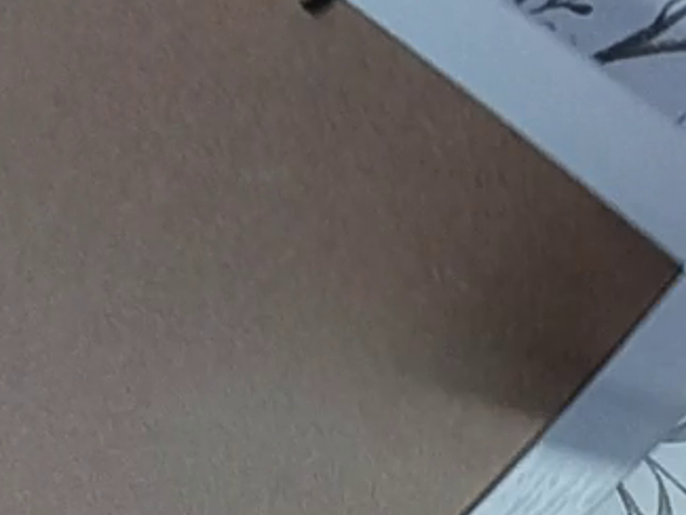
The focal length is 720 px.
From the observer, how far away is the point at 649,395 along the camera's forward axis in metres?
0.11

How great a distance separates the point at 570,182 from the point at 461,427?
47 mm

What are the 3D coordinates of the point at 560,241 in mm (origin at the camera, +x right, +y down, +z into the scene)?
(34, -2, 109)

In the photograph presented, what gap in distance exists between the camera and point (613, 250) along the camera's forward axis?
0.11 metres

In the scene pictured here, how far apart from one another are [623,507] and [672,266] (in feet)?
0.16

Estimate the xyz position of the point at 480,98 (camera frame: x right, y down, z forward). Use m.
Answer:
(0.021, -0.025, 0.109)

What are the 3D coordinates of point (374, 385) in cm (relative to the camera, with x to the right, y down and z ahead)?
(0.5, 2.3, 12.8)

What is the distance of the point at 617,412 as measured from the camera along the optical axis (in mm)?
110

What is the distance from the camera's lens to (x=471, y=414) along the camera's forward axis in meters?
0.12

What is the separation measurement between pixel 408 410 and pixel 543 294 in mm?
32

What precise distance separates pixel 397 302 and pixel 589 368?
3.4cm

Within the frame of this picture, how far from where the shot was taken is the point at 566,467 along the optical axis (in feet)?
0.38

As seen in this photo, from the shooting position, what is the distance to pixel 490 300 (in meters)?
0.12

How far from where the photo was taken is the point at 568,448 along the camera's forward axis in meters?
0.11

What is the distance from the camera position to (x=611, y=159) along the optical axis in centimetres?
10.2

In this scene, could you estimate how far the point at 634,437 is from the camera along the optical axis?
109mm
